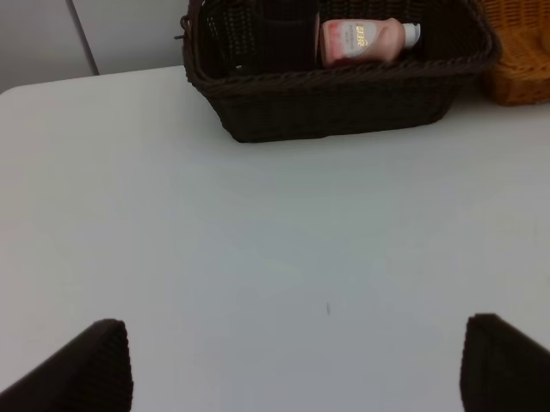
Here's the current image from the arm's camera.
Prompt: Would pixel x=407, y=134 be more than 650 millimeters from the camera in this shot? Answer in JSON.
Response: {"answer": false}

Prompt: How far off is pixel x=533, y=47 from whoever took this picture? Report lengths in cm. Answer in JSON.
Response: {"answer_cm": 55.3}

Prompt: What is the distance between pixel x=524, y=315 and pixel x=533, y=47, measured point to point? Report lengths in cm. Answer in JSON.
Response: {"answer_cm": 32.9}

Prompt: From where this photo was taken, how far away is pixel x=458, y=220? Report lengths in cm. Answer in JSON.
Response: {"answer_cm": 40.5}

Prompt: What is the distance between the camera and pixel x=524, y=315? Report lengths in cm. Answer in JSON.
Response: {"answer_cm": 35.2}

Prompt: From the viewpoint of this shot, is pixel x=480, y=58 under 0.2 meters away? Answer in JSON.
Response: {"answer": false}

